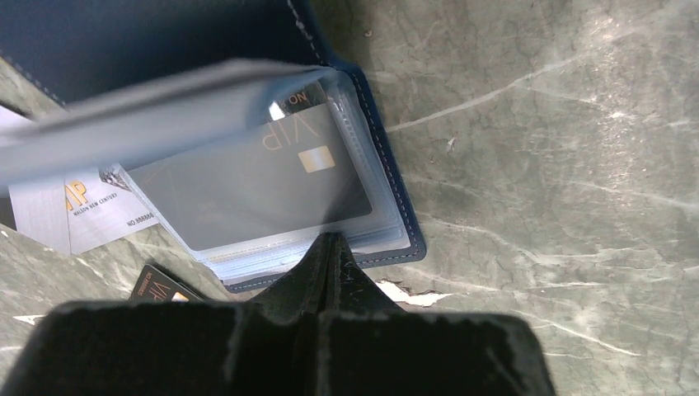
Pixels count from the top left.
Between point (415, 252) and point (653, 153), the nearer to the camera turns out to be point (653, 153).
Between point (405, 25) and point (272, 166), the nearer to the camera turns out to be point (405, 25).
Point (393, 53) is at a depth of 4.5 inches.
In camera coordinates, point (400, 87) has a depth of 4.7 inches.
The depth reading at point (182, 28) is 4.3 inches.
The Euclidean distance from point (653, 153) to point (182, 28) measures 6.0 inches.
